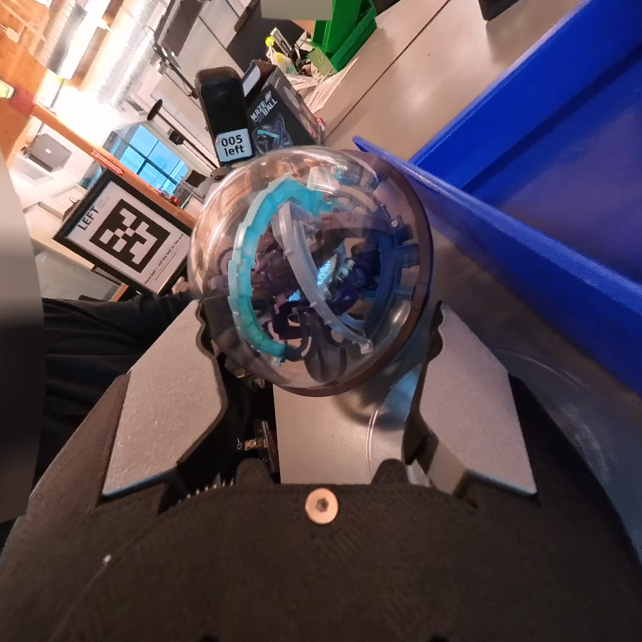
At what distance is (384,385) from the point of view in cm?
20.1

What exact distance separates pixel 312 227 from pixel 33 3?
18.593ft

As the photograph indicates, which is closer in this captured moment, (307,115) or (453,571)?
(453,571)

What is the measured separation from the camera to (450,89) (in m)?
0.363

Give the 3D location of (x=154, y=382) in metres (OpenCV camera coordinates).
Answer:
(-0.050, 0.018, 0.080)

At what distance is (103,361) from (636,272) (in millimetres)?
525

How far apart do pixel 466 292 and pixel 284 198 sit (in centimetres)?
14.4

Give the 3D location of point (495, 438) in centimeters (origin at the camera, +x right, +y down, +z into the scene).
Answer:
(4.3, 2.9, 6.6)

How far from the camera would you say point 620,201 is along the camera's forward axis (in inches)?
6.11

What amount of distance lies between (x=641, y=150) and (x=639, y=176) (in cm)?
2.1

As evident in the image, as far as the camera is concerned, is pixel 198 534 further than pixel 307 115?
No

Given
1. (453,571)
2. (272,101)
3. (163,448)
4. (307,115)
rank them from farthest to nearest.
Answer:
1. (307,115)
2. (272,101)
3. (163,448)
4. (453,571)

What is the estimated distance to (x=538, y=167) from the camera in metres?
0.205

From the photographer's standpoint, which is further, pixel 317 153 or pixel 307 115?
pixel 307 115

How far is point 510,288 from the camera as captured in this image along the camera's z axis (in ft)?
0.557

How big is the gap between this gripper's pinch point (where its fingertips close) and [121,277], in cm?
87.4

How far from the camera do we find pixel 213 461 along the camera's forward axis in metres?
0.067

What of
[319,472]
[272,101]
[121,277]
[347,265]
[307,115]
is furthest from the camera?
[121,277]

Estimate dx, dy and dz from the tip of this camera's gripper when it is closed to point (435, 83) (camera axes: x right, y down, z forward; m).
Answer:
(0.173, -0.344, 0.253)

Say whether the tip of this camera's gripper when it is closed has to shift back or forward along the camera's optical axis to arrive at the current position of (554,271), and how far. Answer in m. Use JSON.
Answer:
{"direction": "back", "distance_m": 0.080}

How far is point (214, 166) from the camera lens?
4.998 meters

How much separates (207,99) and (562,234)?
32.5 centimetres

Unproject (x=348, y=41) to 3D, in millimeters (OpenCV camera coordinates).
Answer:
(96, -981, 947)

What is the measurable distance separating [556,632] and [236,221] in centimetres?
14.7

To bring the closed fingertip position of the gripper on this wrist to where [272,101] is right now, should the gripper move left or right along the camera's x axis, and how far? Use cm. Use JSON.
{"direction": "left", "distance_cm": 9.9}

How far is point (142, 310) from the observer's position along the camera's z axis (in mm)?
465

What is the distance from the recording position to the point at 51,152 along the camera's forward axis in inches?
187.33
